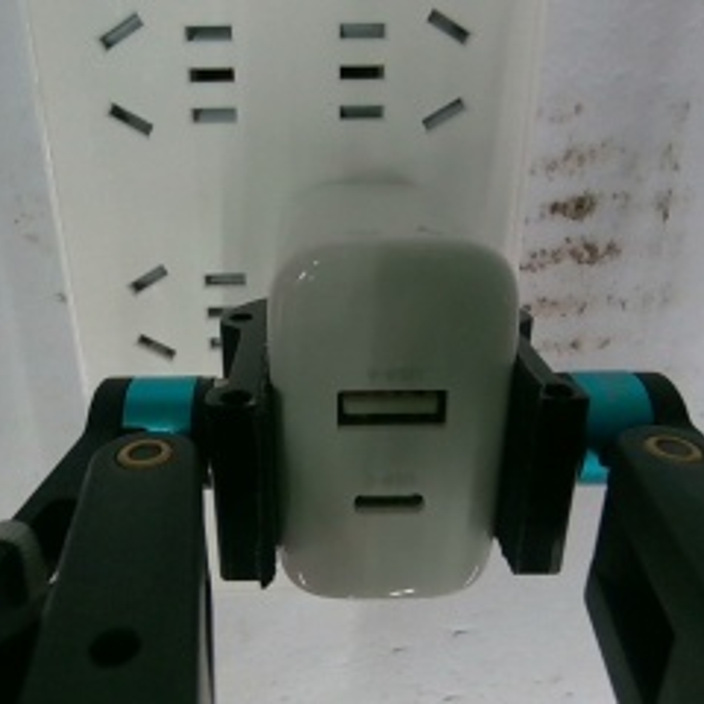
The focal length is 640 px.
A point further along the ray from the white power strip past the smooth white boxy charger lies on which side of the smooth white boxy charger, left or right?

right

Suppose a robot must pull the white power strip, not push it, so it ends up further off-centre in the image. Which side of the white power strip should the gripper hold, right or left?

left

